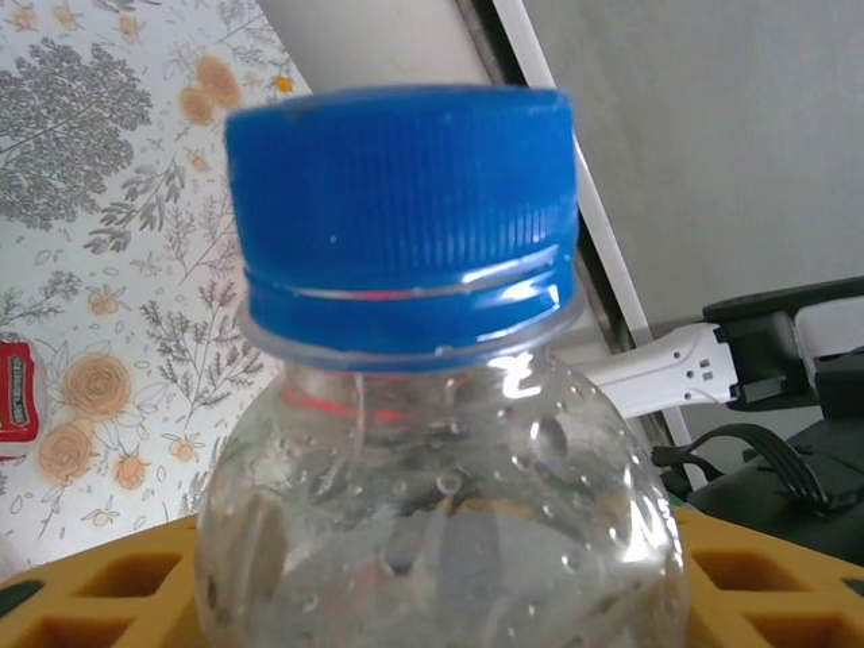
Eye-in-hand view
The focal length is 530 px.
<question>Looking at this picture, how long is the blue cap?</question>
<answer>Roughly 4.1 centimeters</answer>
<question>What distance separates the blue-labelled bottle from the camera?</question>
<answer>Roughly 5.7 centimeters</answer>
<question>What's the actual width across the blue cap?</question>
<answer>Roughly 2.8 centimeters</answer>
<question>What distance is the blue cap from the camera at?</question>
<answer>Roughly 5.5 centimeters</answer>
